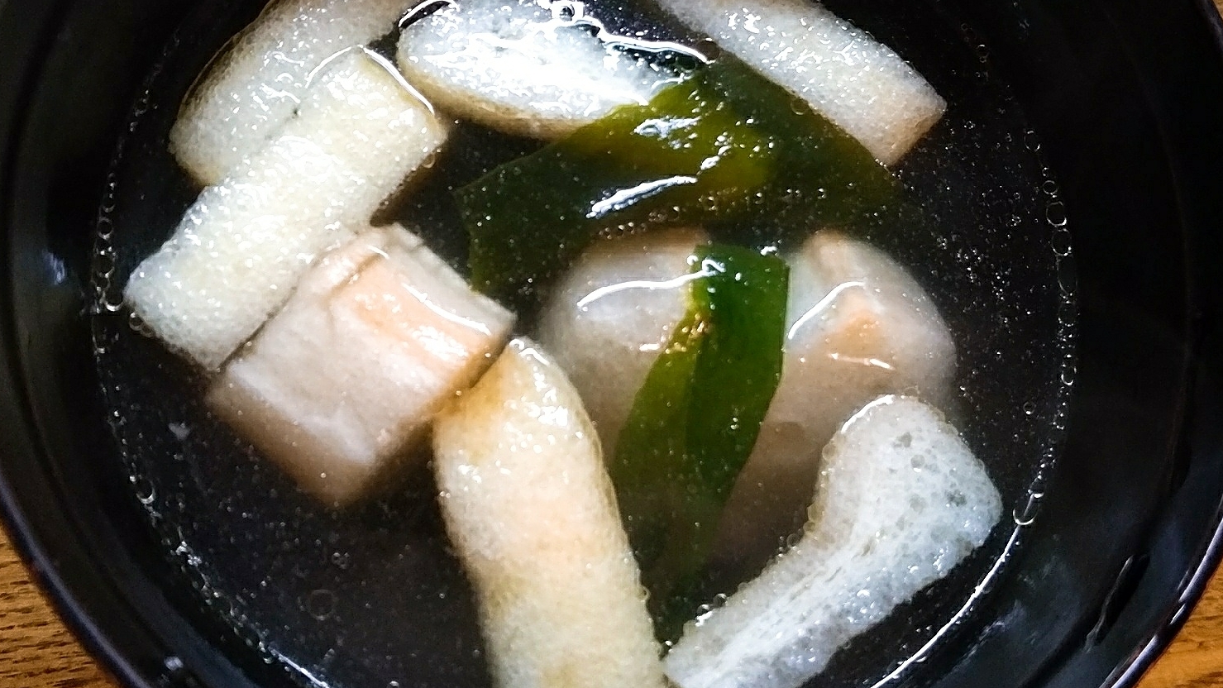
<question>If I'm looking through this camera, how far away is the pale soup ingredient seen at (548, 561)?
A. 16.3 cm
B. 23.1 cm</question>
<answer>A</answer>
